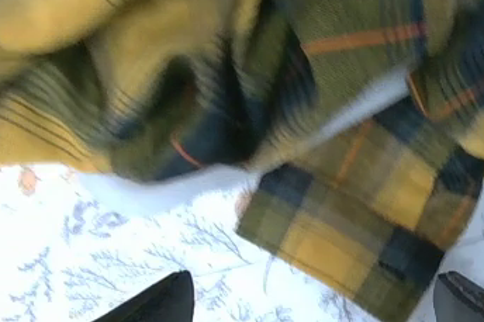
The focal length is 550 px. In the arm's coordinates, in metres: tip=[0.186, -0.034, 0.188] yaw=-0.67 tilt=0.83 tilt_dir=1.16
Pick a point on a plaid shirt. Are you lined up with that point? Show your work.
Plaid shirt: at (144, 21)
Where the gripper would land, going straight down: (400, 216)
Offset right in the picture ≈ -0.068 m
Offset up in the picture ≈ 0.079 m
Picture right, in the arm's axes = (cos(yaw), sin(yaw)) = (cos(-0.67), sin(-0.67)) = (0.784, -0.621)
Picture up, in the arm's axes = (-sin(yaw), cos(yaw)) = (0.621, 0.784)
Move = offset right · picture right + offset up · picture up = -0.068 · (0.784, -0.621) + 0.079 · (0.621, 0.784) = (-0.004, 0.104) m
Target = tip + move = (0.186, -0.034) + (-0.004, 0.104) = (0.182, 0.070) m
Distance to move = √((-0.004)² + 0.104²) = 0.104 m
Lined up (within 0.02 m)? 0.104 ≥ 0.02, so no
